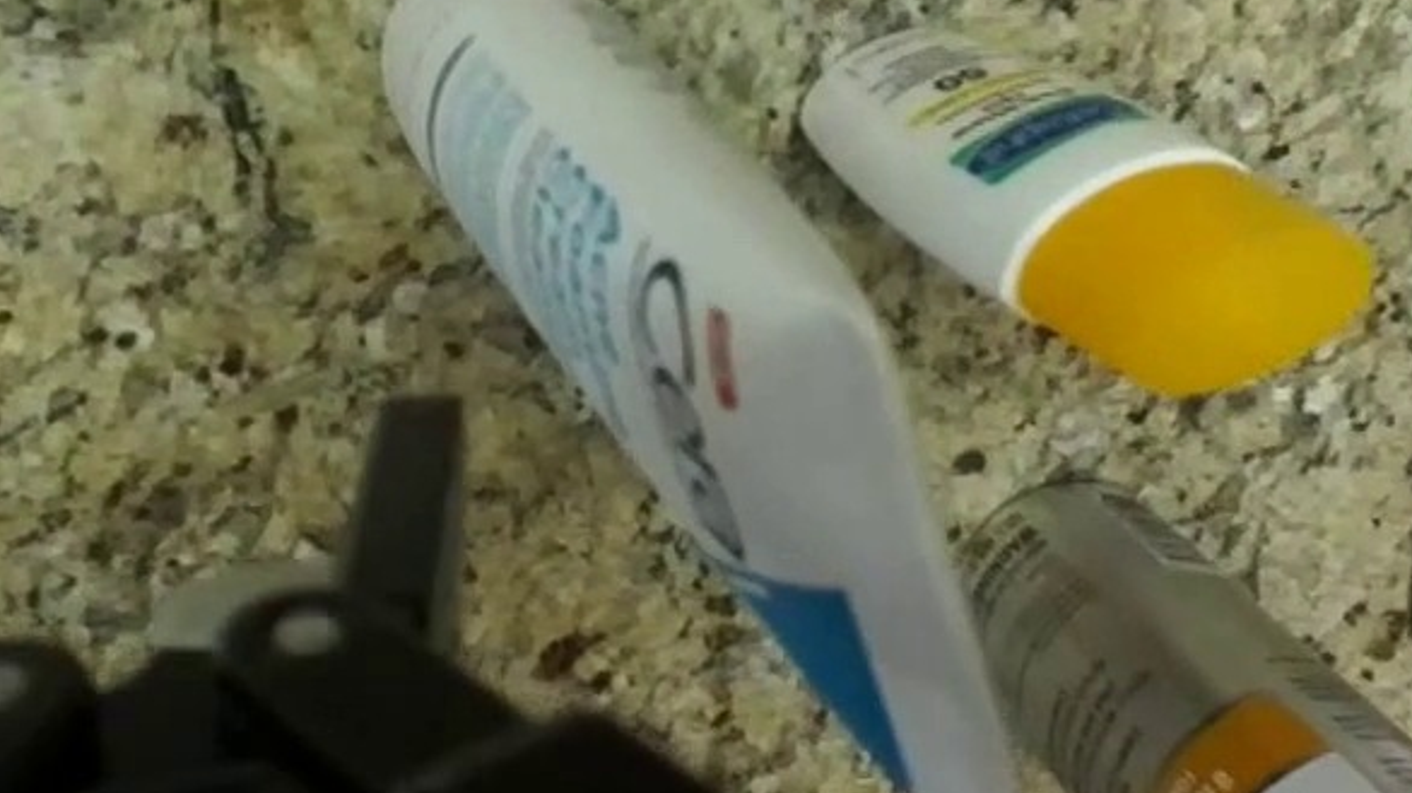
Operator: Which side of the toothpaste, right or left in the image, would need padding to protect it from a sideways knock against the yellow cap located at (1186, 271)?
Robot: right
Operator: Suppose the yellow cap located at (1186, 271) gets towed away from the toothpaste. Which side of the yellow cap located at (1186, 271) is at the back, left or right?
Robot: left
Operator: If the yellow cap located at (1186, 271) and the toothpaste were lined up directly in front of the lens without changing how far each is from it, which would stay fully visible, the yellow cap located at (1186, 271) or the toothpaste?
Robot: the toothpaste
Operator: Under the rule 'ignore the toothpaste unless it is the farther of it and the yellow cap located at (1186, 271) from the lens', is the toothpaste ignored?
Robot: yes
